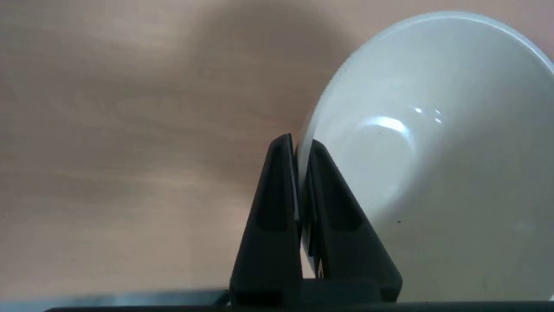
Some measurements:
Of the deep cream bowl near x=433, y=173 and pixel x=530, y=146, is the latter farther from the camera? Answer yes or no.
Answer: No
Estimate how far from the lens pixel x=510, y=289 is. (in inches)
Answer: Around 5.1 inches
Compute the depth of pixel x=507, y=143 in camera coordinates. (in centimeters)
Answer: Around 14.6 centimeters
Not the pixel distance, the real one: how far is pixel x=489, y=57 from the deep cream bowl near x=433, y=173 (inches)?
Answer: Around 2.7 inches
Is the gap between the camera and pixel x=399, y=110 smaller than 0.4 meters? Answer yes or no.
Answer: Yes
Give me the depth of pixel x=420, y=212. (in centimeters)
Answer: Around 16.7 centimeters
